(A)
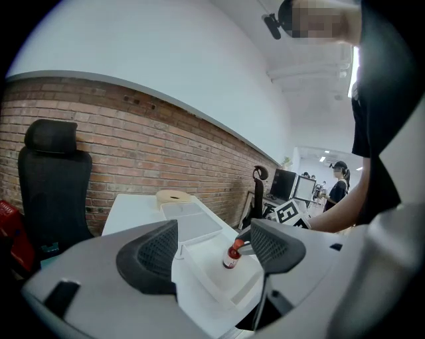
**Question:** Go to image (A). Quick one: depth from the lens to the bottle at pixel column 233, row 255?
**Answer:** 252 mm

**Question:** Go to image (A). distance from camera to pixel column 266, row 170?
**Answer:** 1027 mm

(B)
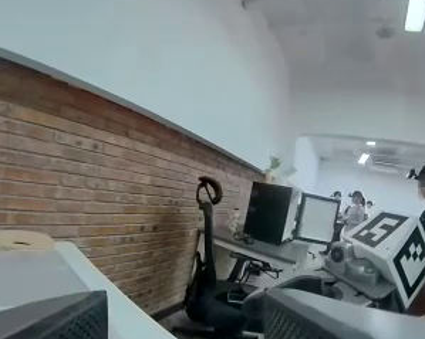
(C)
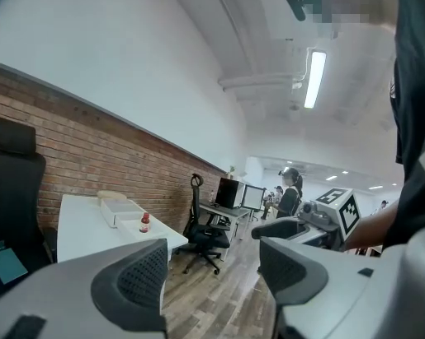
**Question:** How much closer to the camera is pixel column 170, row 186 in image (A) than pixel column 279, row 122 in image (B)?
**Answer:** 2043 mm

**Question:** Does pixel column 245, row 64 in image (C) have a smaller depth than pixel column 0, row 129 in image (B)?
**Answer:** no

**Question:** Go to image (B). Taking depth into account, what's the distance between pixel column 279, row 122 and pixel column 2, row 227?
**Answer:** 2944 mm

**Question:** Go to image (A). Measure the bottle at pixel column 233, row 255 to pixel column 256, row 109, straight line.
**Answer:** 1458 mm

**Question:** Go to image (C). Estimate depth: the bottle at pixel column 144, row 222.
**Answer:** 567 mm

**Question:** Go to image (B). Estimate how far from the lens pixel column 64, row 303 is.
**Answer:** 64 mm

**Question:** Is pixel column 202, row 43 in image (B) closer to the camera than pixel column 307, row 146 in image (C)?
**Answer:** yes

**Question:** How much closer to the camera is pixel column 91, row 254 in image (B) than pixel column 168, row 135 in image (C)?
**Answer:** 356 mm

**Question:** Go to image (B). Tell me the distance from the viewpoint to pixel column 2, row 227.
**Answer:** 586 mm

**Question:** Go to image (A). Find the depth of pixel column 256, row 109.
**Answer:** 1133 mm

